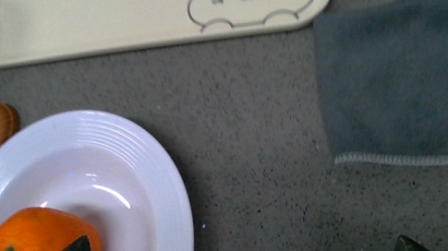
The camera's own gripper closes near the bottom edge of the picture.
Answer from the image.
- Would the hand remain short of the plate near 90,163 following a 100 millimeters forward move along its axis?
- yes
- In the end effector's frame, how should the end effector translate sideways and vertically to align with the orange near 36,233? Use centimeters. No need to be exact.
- left: 12 centimeters, down: 9 centimeters
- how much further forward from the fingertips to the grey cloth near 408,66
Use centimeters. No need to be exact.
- about 18 centimeters
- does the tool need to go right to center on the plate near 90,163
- no
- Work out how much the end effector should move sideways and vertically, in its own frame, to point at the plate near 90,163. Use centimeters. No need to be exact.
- left: 10 centimeters, down: 8 centimeters
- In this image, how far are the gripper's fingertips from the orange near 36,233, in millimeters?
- about 182 millimeters
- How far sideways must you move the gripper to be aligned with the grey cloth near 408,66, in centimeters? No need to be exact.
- right: 14 centimeters
